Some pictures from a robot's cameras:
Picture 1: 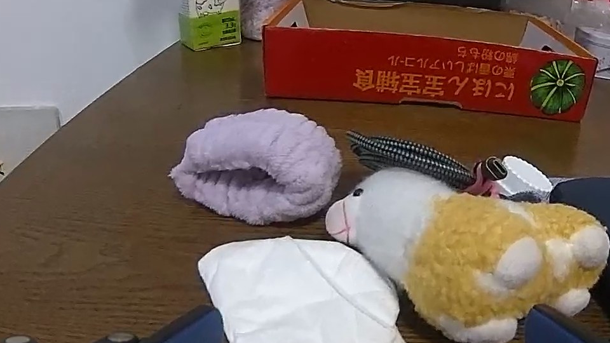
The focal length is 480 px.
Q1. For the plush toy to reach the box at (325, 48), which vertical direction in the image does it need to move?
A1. up

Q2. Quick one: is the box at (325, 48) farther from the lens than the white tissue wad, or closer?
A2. farther

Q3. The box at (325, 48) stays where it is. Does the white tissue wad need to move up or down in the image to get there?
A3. up

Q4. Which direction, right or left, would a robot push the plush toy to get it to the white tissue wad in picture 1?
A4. left

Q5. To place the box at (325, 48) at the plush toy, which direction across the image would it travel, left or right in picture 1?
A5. right

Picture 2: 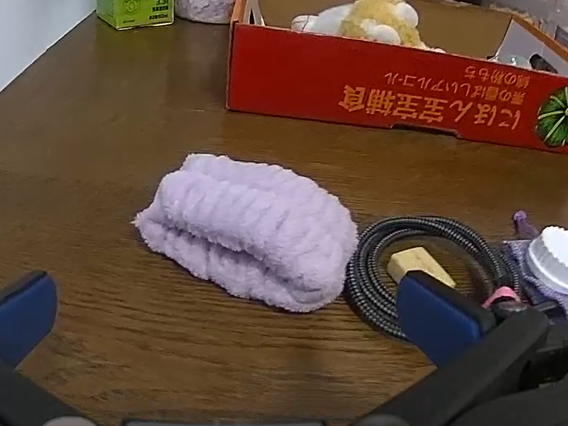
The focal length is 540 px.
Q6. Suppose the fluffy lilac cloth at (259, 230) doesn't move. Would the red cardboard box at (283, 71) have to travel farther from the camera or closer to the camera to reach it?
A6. closer

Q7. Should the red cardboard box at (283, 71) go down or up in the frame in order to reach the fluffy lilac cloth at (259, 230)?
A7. down

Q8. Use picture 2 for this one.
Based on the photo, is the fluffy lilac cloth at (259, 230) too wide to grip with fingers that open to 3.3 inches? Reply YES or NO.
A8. NO

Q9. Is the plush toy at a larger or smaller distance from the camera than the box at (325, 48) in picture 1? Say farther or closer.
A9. closer

